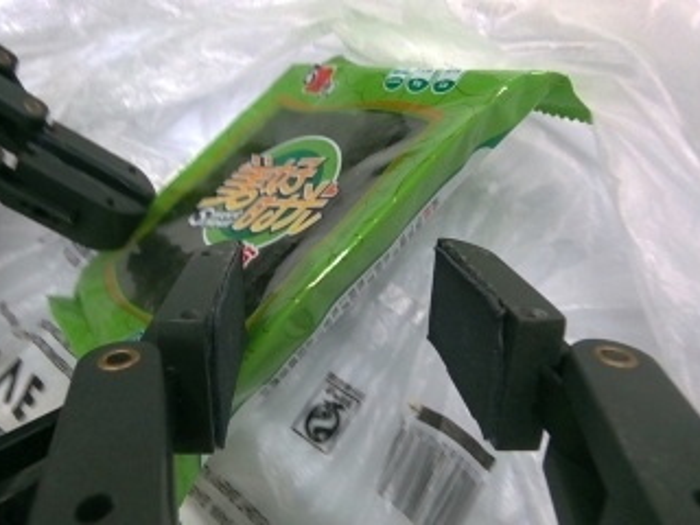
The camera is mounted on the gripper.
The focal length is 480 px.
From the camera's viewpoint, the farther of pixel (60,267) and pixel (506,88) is pixel (60,267).
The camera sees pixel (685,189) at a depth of 164 mm.
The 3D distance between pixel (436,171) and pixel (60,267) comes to 149 mm.
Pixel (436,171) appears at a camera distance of 126 mm.
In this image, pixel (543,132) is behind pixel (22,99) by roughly 34 mm.
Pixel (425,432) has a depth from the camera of 140 mm.
